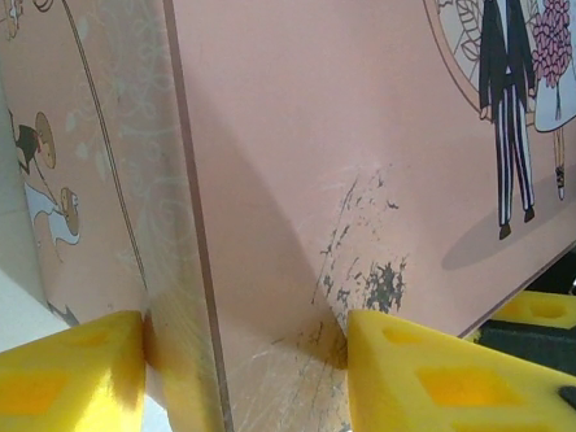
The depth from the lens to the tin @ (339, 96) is 8.8 cm.
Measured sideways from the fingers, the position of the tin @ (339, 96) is 1.6 cm to the right.
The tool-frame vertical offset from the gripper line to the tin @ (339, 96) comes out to 4.2 cm up.
